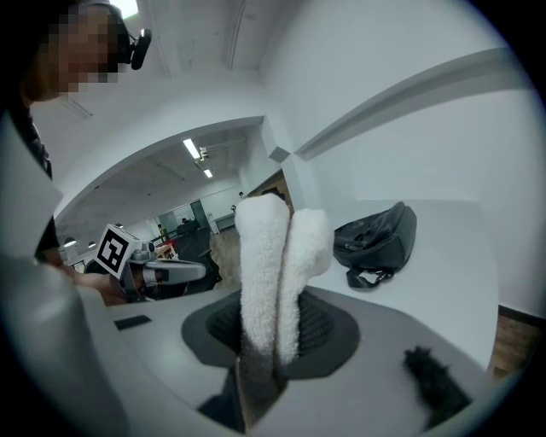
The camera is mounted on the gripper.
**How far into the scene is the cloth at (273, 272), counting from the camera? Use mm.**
75 millimeters.

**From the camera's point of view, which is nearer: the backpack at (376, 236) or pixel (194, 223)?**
The backpack at (376, 236).

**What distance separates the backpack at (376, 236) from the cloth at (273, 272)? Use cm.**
35.2 centimeters.

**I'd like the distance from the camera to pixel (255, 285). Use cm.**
6.9 centimeters.

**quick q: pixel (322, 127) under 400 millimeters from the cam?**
Nope.

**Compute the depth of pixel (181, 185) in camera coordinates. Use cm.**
448.9 centimeters.

